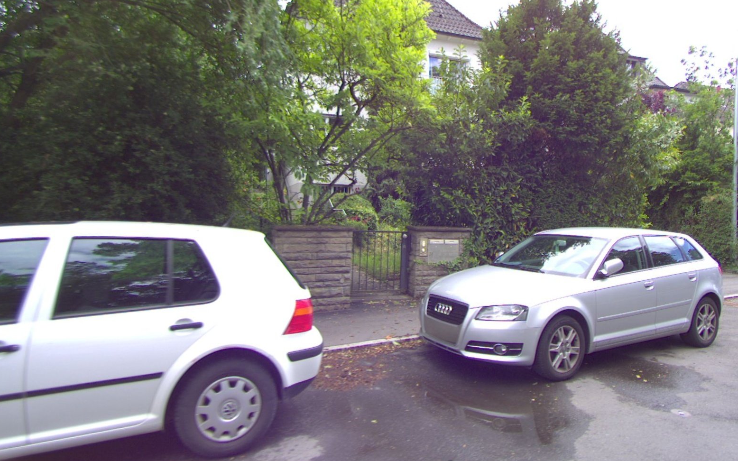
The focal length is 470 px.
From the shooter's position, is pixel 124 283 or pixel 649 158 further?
pixel 649 158

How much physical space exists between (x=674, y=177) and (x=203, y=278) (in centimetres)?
1509

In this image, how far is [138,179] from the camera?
6417mm

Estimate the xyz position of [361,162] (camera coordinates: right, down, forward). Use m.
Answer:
(-0.12, -1.25, 8.90)

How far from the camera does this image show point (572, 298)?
445 centimetres

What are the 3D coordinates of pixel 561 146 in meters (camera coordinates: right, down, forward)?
(4.00, -1.68, 9.42)

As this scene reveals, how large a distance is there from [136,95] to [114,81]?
1.58 ft

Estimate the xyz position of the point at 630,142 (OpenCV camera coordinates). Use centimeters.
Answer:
(538, -175, 923)

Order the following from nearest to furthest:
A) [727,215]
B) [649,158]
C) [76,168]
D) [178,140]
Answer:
1. [76,168]
2. [178,140]
3. [649,158]
4. [727,215]

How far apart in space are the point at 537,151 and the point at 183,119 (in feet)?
19.9

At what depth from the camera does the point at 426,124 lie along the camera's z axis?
299 inches

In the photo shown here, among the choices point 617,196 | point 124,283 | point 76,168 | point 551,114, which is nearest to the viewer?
point 124,283

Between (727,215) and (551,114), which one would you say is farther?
(727,215)

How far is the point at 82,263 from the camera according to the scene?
3530mm

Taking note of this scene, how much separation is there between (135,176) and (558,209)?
729 cm

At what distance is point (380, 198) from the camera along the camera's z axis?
15.2 metres

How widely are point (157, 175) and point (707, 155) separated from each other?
15.3 m

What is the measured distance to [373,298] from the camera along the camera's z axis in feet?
24.4

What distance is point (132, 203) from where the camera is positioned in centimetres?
623

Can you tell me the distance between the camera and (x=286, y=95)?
19.8 ft

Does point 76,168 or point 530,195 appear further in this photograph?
point 530,195

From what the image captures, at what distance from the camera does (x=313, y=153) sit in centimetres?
692

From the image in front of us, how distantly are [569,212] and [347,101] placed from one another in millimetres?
5231
